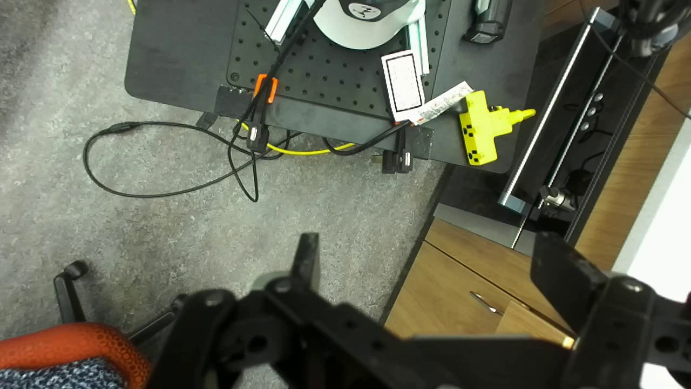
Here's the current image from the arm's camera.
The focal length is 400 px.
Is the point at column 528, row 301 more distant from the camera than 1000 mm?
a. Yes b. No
b.
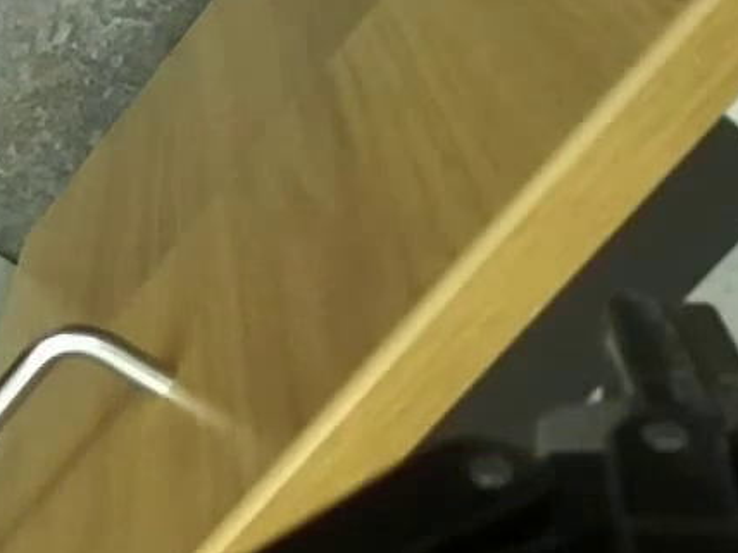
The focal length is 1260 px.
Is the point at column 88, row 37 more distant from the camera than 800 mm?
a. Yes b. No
a.
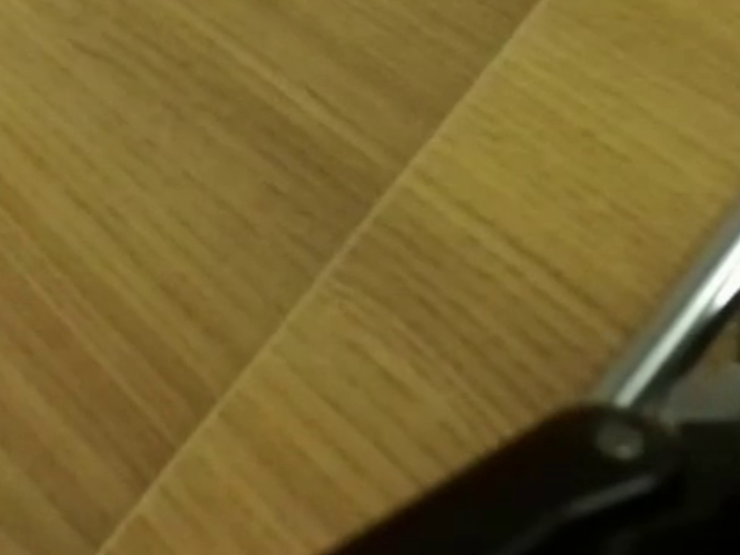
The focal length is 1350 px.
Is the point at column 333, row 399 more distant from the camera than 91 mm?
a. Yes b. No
a.
